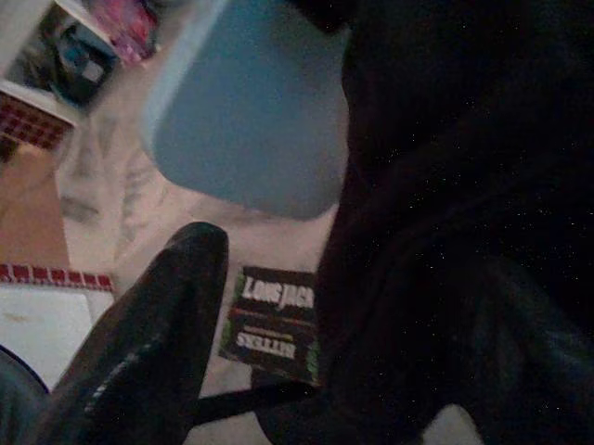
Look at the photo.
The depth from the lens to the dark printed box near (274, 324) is 0.73 m.
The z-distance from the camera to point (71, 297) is 1.16 m.
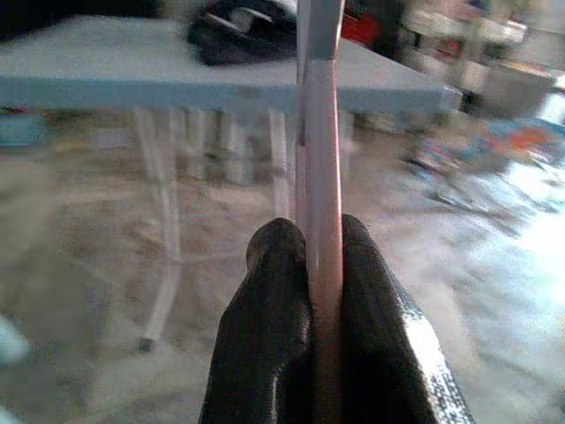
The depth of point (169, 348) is 0.98 m.
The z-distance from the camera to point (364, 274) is 0.07 m.
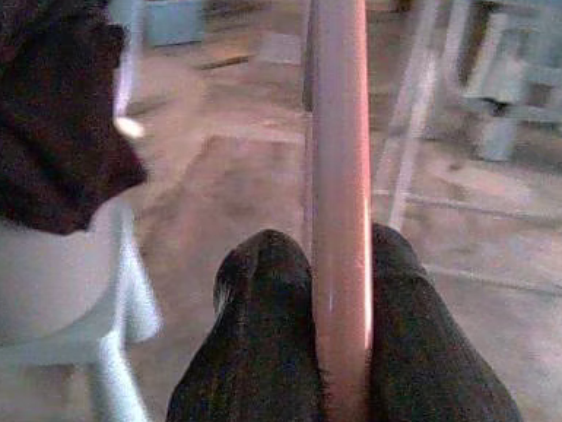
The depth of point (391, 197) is 1.03 m.
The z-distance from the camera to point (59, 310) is 0.69 m.
